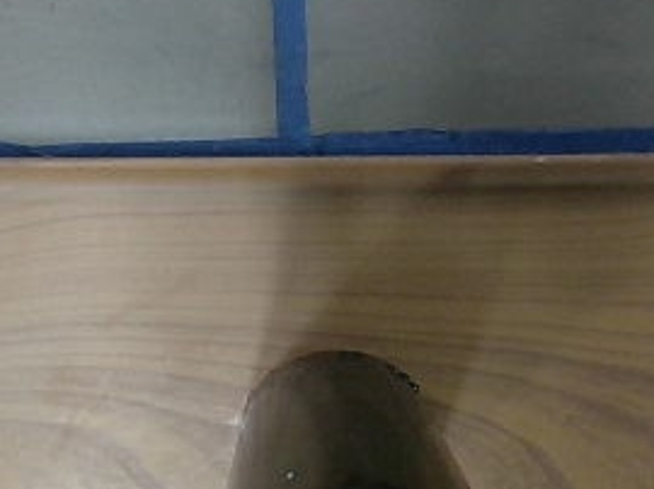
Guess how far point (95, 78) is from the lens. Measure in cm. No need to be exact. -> Depth: 36 centimetres.
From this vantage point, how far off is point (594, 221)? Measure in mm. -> Around 370 millimetres.
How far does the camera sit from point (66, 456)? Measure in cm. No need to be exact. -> Around 38 centimetres.
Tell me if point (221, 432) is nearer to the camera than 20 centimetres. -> no
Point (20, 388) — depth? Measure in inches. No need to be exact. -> Its depth is about 15 inches.
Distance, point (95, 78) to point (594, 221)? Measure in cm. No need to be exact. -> approx 17 centimetres
